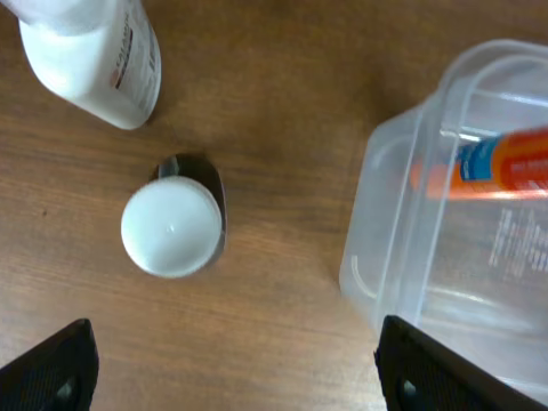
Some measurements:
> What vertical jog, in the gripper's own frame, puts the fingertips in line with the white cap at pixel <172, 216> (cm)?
2.1cm up
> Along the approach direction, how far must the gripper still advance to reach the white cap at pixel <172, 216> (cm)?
Approximately 2.7cm
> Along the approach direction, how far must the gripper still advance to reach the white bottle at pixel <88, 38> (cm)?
Approximately 5.9cm
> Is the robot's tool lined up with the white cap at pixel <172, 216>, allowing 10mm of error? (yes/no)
No
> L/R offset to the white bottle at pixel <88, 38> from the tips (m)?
0.048m to the left
